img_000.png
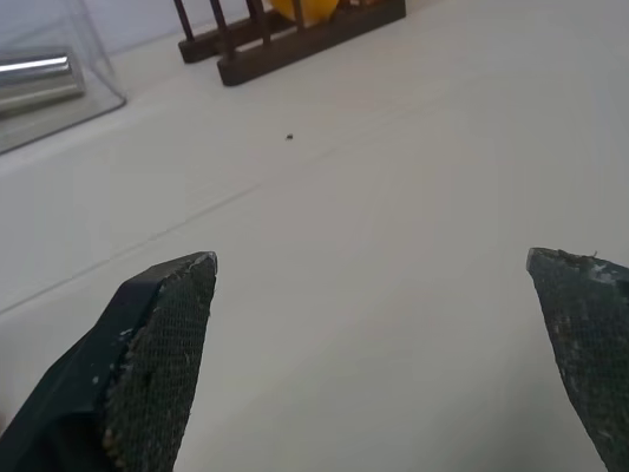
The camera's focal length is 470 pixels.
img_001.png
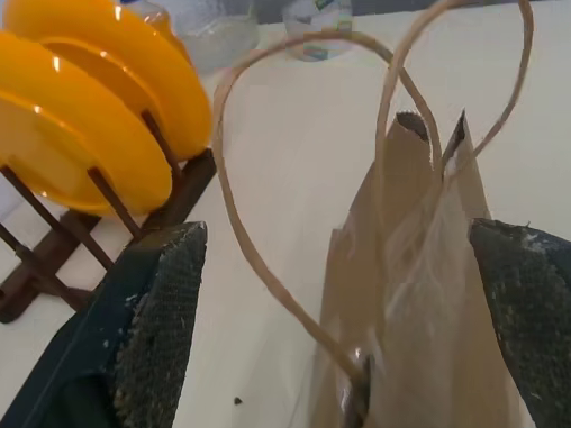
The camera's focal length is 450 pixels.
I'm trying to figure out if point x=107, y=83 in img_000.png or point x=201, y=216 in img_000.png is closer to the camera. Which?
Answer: point x=201, y=216 in img_000.png
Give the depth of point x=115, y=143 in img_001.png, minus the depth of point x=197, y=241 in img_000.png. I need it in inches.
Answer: 2.2 inches
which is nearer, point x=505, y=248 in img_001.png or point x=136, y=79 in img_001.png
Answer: point x=505, y=248 in img_001.png
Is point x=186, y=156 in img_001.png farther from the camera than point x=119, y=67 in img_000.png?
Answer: no
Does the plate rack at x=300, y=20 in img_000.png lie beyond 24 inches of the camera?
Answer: no
